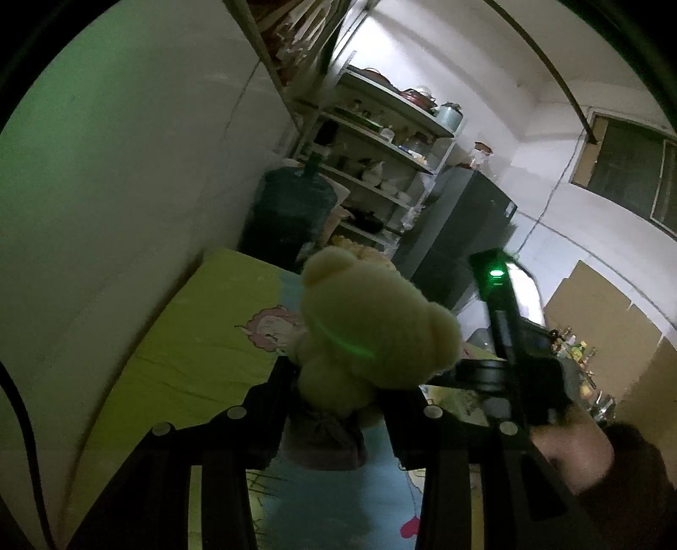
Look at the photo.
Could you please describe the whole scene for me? A black two-jawed gripper is holding a cream teddy bear over a surface with a colourful cartoon print, while a hand holds a black device with a green light on the right. Behind them are shelves of kitchen items, a large blue water bottle and a dark fridge. The room has pale walls, with a window high up on the right.
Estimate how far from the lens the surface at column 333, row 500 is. 0.137 meters
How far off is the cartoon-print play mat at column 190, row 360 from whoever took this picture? 0.181 meters
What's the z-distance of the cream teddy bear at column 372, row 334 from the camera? 0.079 meters
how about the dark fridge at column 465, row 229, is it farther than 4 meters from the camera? No
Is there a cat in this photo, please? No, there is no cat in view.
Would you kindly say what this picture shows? It shows a soft, pale toy bear between the jaws of a black gripper, above a cartoon-print surface in a kitchen-like room.
